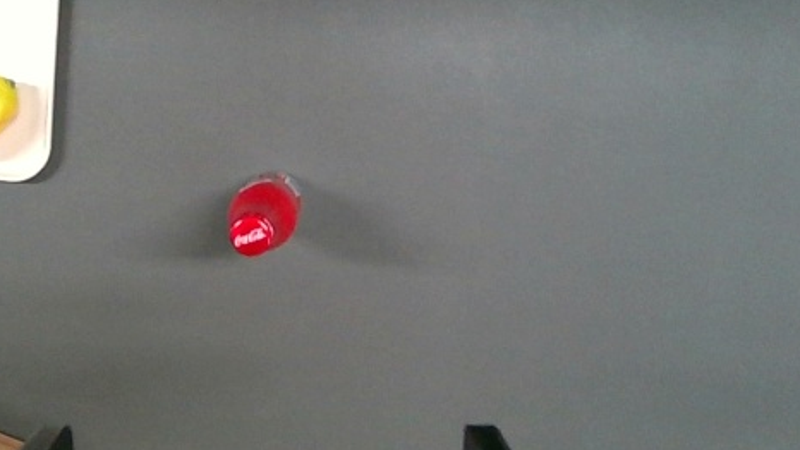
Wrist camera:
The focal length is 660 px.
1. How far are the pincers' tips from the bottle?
27.7 centimeters
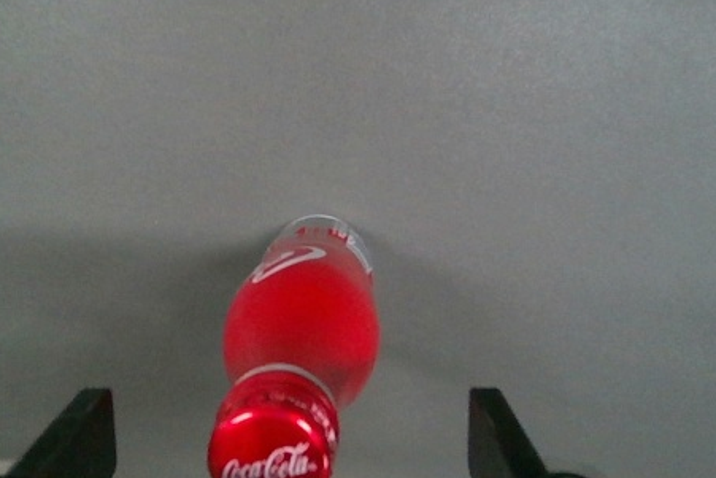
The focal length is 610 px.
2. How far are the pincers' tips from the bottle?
2.1 centimeters
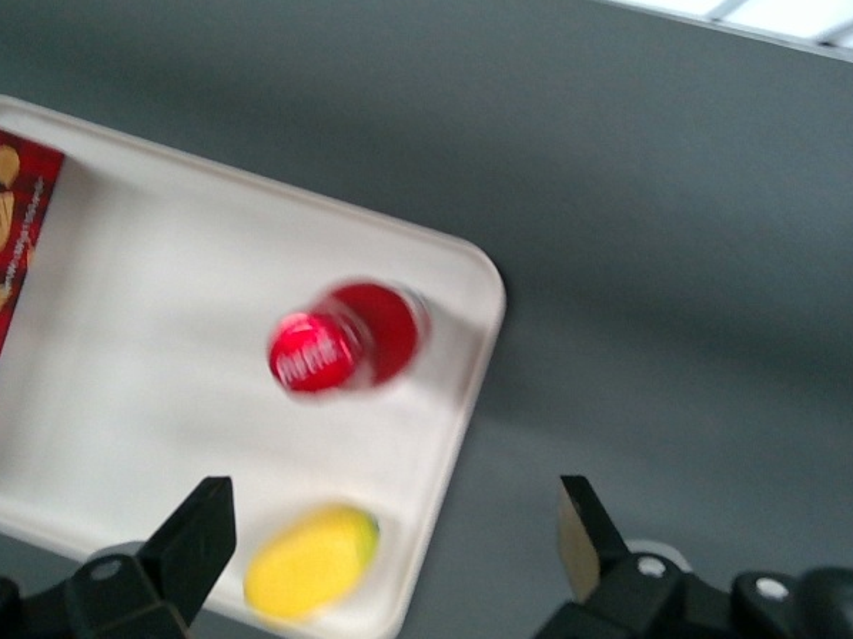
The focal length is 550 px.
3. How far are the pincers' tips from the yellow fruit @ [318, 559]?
18.4 centimeters
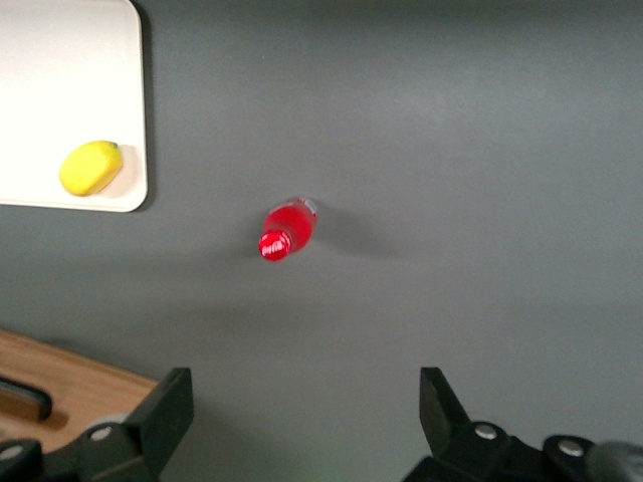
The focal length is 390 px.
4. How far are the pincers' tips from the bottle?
22.5 centimeters
